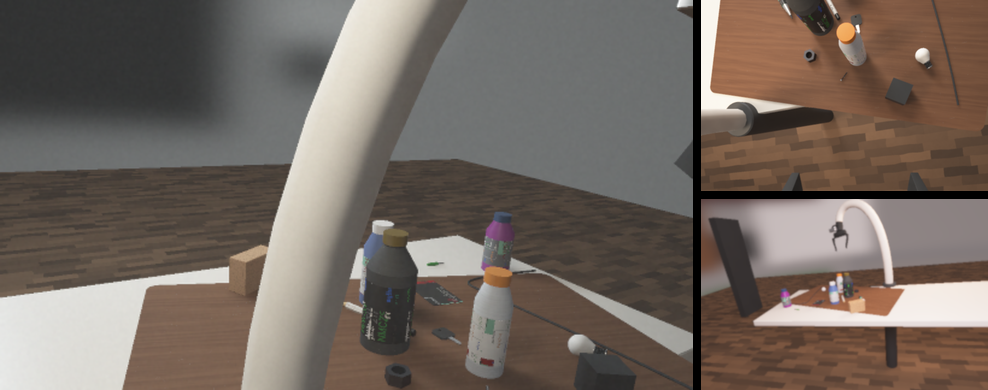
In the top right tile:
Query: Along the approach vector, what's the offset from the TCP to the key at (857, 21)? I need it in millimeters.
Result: 356
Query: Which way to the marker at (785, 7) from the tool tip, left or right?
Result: left
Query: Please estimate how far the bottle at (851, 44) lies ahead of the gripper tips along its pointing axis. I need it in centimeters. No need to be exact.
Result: 22
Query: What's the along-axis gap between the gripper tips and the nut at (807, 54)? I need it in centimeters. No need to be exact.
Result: 34
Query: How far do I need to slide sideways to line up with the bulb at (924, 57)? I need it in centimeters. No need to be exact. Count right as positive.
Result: 14
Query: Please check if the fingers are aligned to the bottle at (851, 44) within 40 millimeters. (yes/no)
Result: no
